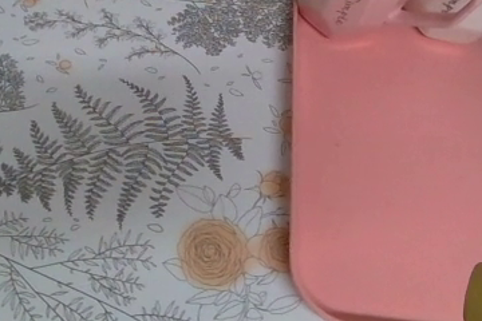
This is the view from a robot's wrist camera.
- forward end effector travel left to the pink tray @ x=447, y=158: 21.7 centimetres
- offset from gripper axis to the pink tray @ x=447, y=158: Right: 16.1 centimetres / down: 10.9 centimetres
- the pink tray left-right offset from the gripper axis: Right: 16.1 centimetres
